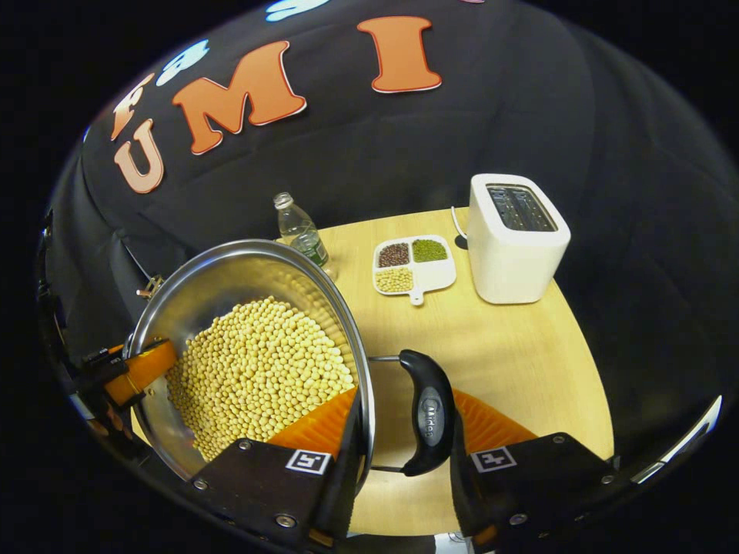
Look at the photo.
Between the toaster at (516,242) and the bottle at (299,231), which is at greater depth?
bottle
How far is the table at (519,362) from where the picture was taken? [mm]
288
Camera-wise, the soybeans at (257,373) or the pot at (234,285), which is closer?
soybeans
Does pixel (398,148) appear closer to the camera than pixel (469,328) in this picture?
No.
